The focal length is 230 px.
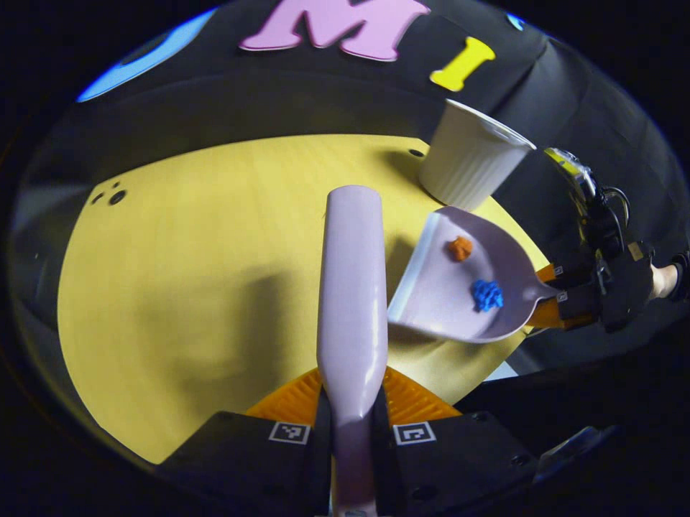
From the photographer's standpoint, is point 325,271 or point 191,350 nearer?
point 325,271

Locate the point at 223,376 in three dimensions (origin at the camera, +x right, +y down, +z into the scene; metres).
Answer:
(-0.143, 0.155, 0.207)

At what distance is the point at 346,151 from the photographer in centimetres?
49.9

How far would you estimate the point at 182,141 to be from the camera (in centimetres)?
35.4

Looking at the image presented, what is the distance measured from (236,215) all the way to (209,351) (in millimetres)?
239

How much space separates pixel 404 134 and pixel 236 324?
0.729 m

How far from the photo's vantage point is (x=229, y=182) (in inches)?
14.91

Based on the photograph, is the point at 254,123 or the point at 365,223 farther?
the point at 254,123

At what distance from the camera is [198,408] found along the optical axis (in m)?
0.176

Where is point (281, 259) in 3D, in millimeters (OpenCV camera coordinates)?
(-88, 2, 311)

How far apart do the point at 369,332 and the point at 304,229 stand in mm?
269

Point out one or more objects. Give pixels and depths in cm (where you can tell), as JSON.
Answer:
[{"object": "bin", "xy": [472, 161], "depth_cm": 33.1}, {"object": "yellow desktop", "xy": [192, 286], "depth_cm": 26.2}, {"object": "dustpan", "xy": [458, 286]}, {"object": "small broom", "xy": [352, 286], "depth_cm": 11.5}]

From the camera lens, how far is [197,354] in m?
0.215

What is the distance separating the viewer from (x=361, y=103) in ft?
1.502

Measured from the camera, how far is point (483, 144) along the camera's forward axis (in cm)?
29.0

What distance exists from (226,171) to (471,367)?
1.933 feet

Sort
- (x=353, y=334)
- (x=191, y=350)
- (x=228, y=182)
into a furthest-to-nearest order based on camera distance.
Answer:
(x=228, y=182)
(x=191, y=350)
(x=353, y=334)

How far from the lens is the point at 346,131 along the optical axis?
1.770 feet
